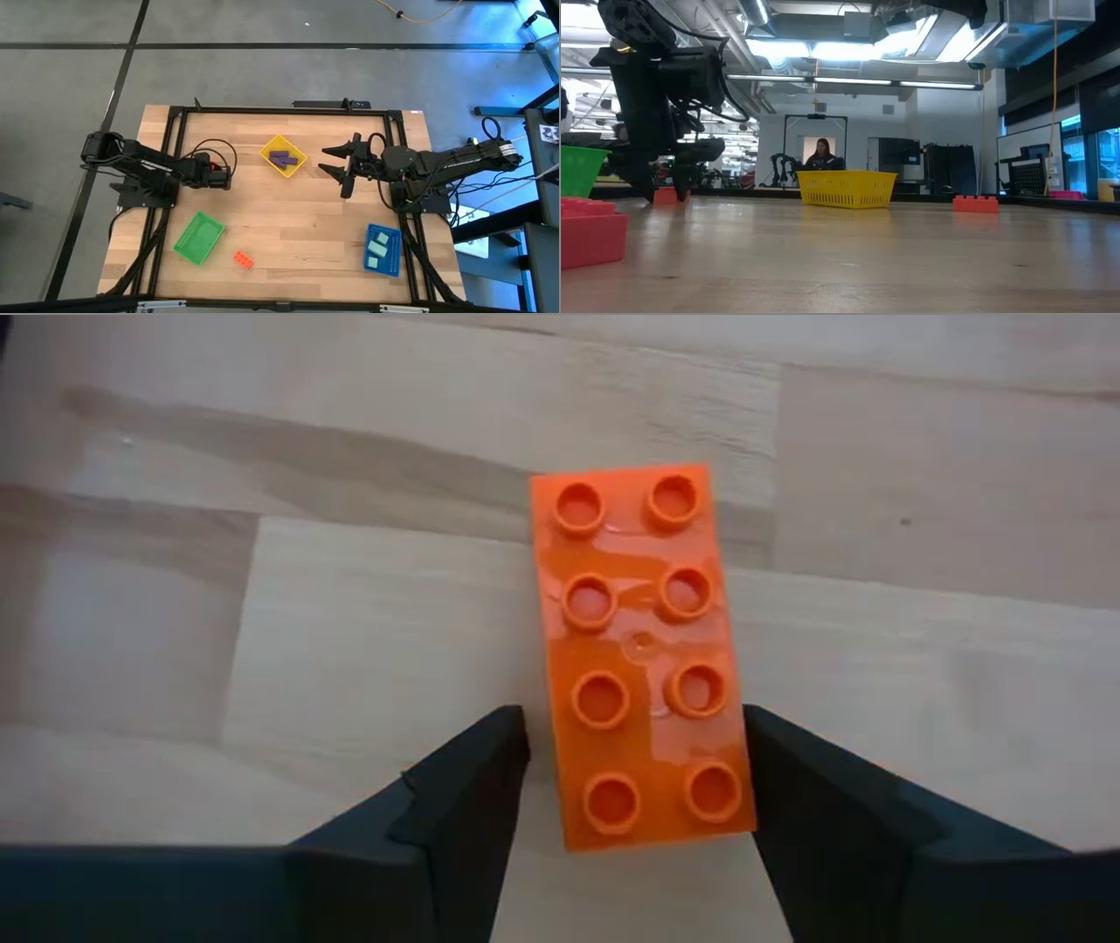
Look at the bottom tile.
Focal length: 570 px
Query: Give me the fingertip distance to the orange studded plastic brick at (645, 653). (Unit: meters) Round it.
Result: 0.02m
